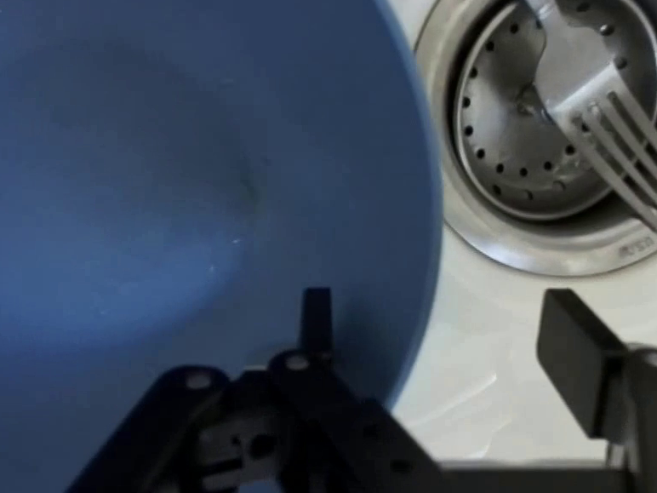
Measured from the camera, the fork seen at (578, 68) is 8 inches away.
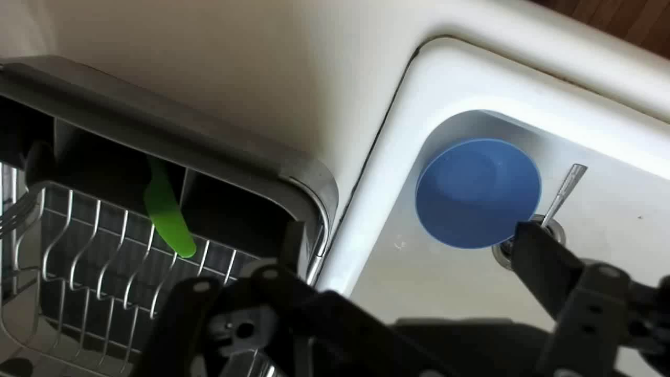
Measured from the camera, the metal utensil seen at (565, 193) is 23 inches away.
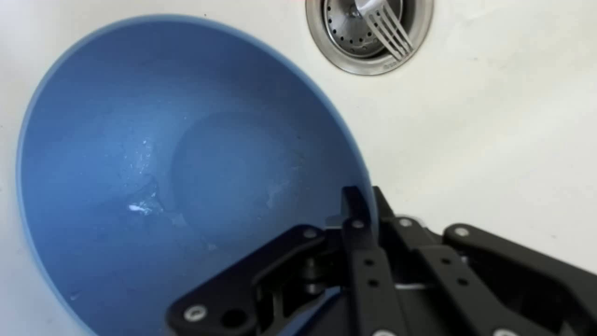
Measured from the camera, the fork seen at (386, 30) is 12 inches away.
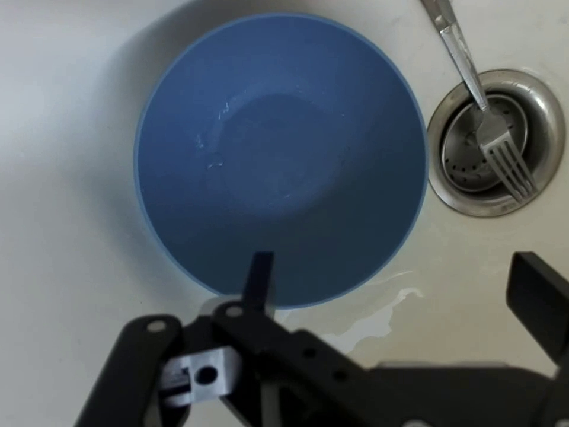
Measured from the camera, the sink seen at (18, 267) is 14 inches away.
